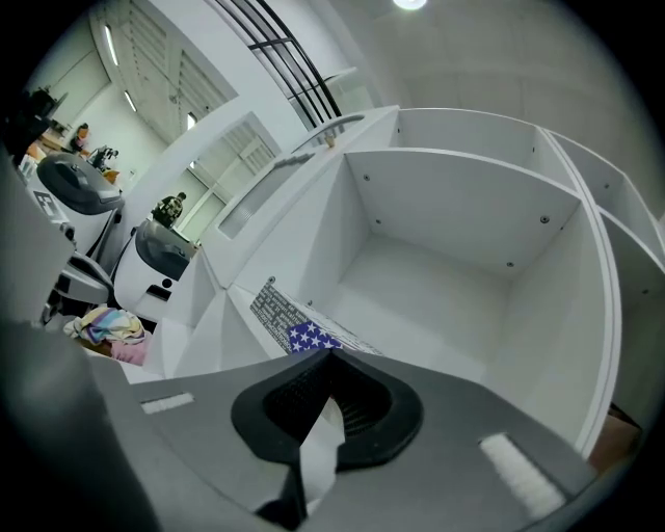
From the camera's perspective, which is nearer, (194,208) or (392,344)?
(392,344)

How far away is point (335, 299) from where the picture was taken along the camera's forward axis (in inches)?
15.20

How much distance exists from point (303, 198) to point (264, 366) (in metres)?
0.238

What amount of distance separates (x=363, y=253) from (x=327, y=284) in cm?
13.7

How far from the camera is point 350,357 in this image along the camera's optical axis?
89 mm

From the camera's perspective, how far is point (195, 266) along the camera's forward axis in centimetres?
36.5

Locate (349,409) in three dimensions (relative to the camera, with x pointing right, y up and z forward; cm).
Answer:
(1.2, -9.4, 8.1)

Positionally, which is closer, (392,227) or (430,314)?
(430,314)

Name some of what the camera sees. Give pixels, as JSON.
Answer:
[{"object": "book", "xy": [295, 328]}]

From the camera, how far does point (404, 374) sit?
65 millimetres

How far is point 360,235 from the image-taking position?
407mm

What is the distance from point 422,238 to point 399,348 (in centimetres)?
25.8

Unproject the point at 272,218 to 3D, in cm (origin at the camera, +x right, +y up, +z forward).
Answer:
(-8.7, 7.1, 22.2)

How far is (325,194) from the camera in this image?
27.5 cm

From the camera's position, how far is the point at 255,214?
25.1cm

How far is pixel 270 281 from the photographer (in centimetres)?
24.7

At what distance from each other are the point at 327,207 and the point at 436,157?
205 mm
